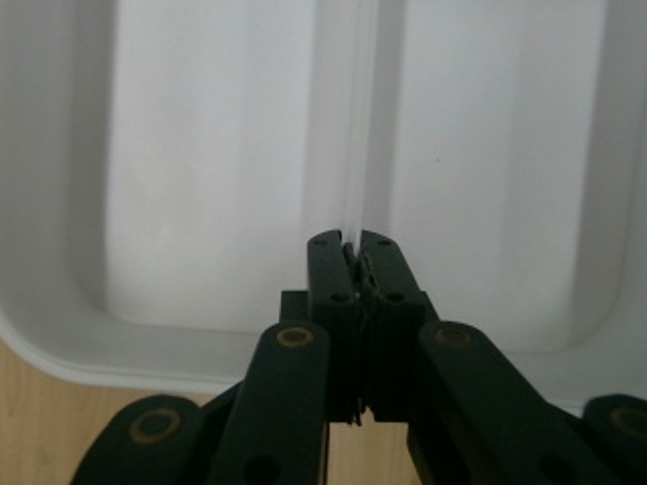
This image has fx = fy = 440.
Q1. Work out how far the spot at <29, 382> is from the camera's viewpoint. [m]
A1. ~0.304 m

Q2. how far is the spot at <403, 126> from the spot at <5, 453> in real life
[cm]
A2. ~35.7 cm

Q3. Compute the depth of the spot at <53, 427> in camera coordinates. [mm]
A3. ~305 mm

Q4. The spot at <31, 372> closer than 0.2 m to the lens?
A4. no

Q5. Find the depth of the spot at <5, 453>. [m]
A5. ~0.309 m

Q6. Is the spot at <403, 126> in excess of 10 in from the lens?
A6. no

